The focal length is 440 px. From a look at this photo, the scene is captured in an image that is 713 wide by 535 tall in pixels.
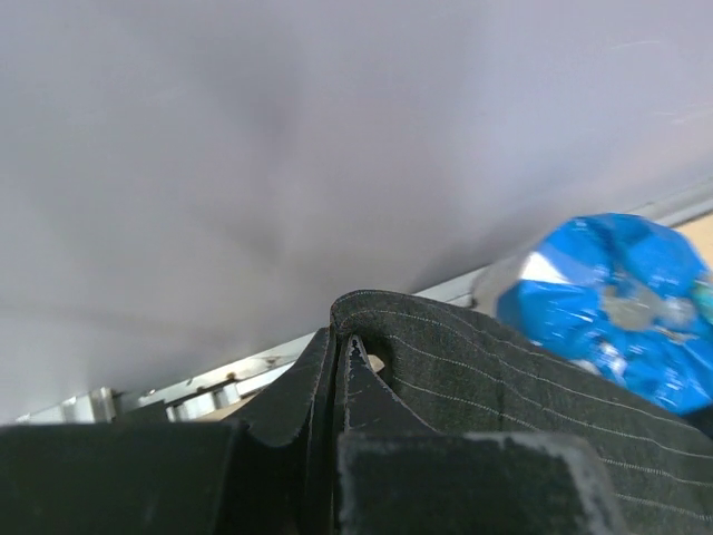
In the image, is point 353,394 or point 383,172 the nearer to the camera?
point 353,394

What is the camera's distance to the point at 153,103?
0.299 ft

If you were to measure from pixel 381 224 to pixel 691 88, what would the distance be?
144 millimetres

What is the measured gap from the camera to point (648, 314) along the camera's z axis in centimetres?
21.0

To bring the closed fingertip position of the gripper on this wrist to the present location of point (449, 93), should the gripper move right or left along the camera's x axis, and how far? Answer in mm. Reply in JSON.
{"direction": "right", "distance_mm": 33}

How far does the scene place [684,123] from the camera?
0.22 meters

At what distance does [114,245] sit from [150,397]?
0.22 metres

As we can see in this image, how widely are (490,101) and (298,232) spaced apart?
8.4 cm

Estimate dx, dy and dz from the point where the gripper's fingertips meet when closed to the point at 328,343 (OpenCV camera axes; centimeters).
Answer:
(-0.2, -0.3, -1.9)

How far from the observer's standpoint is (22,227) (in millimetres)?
111

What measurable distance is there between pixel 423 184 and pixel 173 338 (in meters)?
0.16

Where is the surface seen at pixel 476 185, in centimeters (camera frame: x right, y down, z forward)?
(5.0, -3.8, 19.4)

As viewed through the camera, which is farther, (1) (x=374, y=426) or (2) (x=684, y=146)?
(2) (x=684, y=146)

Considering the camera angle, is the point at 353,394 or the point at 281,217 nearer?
the point at 353,394

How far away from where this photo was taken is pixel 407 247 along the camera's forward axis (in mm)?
239

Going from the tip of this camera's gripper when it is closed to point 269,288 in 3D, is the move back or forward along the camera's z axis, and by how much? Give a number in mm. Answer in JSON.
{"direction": "forward", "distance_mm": 70}

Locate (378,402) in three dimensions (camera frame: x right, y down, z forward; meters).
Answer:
(0.003, 0.026, 0.086)

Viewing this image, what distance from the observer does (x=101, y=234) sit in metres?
0.13

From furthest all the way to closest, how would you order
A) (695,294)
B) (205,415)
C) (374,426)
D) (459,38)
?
(205,415) > (695,294) > (459,38) > (374,426)

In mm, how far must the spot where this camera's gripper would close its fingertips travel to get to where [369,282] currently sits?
127

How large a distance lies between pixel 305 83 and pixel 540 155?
12.7 centimetres

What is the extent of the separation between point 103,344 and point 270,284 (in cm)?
8.6

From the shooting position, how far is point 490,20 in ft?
0.35

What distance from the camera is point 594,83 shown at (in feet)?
0.49

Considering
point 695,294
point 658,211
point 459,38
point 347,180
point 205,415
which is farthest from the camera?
point 658,211

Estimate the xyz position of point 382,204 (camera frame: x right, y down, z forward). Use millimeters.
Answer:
(8, -27, 178)

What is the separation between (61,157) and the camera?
0.10m
